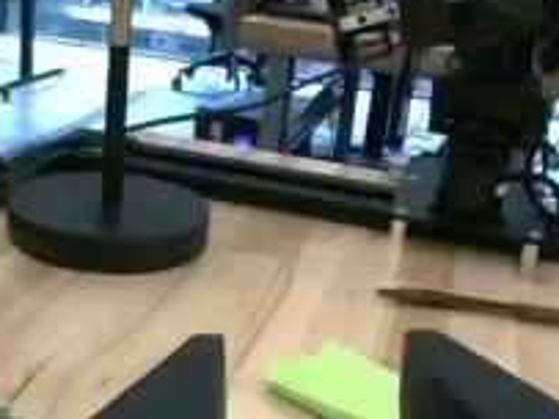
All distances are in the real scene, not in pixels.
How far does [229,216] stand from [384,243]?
0.432 feet

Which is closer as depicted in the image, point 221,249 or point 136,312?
point 136,312

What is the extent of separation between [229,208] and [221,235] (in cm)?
7.5

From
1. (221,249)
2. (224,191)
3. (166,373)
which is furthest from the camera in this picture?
(224,191)

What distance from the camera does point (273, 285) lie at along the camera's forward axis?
0.632 m

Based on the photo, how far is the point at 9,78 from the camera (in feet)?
14.652

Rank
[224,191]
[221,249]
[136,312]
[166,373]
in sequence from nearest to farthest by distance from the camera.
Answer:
[166,373] < [136,312] < [221,249] < [224,191]

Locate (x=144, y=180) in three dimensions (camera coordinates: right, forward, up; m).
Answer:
(-0.112, 0.734, 0.024)

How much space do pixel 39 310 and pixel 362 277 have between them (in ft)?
0.782

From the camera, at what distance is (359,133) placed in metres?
2.991

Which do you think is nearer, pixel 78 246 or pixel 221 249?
pixel 78 246

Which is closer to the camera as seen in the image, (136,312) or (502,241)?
(136,312)

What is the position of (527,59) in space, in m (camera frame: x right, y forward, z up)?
(0.185, 0.680, 0.113)

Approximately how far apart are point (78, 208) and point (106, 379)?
212mm

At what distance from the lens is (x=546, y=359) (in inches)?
22.37

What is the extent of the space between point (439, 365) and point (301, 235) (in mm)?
637

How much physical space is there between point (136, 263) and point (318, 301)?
129 millimetres

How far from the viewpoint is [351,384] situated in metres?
0.497

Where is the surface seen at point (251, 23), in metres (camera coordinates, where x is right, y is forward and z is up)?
(-0.069, 2.161, 0.448)

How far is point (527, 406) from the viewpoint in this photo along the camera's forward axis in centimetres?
8.4

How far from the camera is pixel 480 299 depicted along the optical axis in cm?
64.3

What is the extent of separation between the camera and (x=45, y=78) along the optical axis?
15.130 ft

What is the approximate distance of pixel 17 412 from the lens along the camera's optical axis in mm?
440
